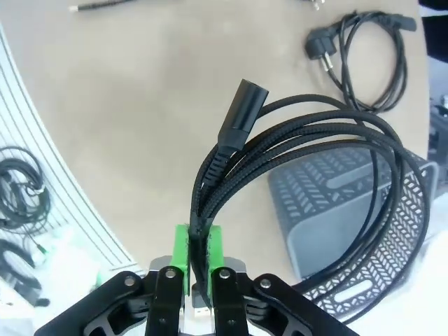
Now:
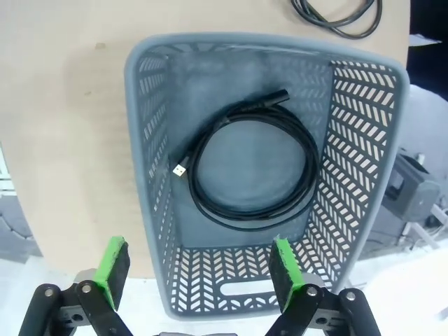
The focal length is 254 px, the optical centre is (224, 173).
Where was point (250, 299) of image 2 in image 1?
[355, 299]
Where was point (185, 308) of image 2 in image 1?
hidden
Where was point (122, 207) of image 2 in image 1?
[254, 270]
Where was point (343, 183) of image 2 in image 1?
[399, 215]
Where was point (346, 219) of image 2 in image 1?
[404, 237]
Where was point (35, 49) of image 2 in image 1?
[152, 199]
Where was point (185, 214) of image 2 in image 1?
[299, 259]
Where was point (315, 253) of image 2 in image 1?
[387, 254]
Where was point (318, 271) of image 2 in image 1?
[392, 265]
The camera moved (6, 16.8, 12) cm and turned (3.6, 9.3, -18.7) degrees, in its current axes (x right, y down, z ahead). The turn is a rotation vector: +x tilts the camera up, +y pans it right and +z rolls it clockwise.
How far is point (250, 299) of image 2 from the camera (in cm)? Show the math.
Match in image 1: (355, 299)
Lens distortion: too large to triangulate
Depth by eye ≈ 30.0 cm
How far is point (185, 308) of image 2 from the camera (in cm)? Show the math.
Match in image 1: hidden, so can't triangulate
Depth by eye ≈ 28.7 cm
